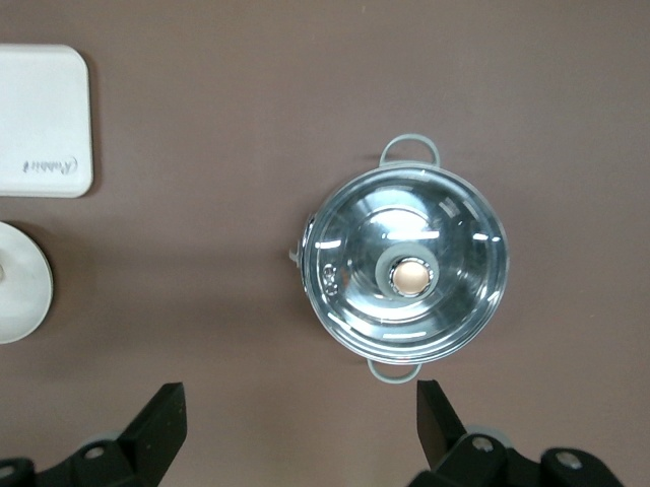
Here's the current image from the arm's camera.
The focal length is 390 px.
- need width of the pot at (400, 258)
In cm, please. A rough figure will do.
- ~24 centimetres
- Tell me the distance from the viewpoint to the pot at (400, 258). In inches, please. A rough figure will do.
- ~17 inches
